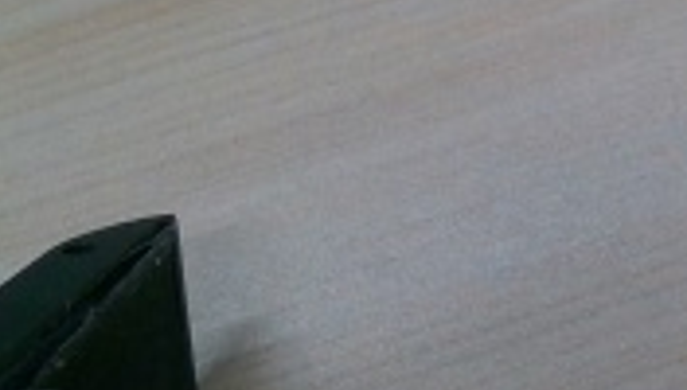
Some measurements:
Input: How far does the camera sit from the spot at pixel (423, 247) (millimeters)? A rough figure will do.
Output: 109 mm.
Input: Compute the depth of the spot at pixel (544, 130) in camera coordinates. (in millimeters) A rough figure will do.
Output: 111 mm.
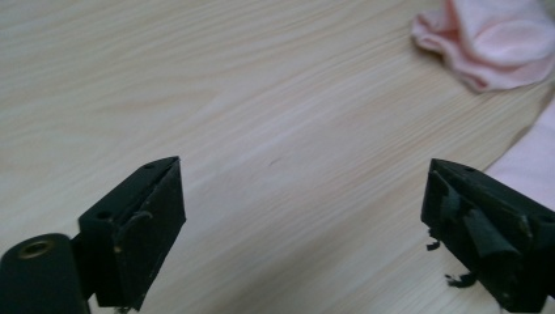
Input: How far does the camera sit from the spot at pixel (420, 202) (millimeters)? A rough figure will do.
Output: 149 mm.
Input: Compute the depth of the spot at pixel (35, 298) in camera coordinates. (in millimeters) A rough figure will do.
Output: 48 mm.
